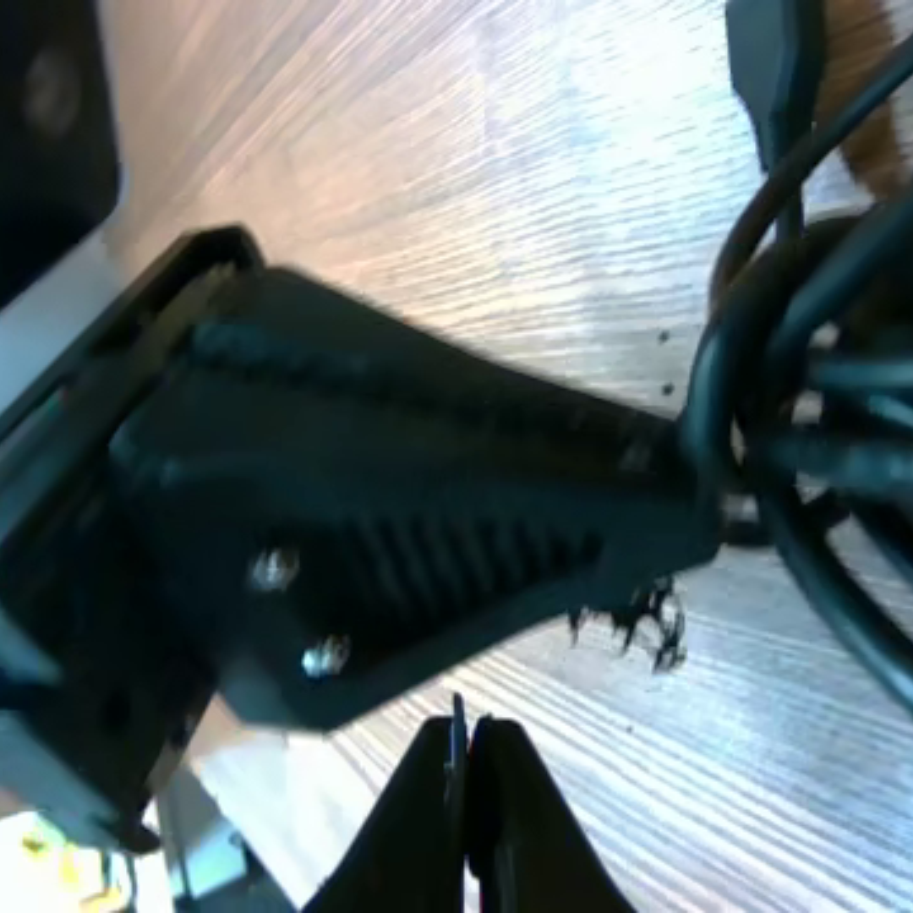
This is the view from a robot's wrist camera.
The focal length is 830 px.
- Sideways distance, fingertips to the black plug?
- It's 5.9cm right.
- What is the vertical displacement of the black plug from the gripper axis in the tool frame?
- Moving 6.8cm up aligns it.
- In the approach direction, what's the distance between the fingertips and the black plug?
- Estimated 10.4cm.
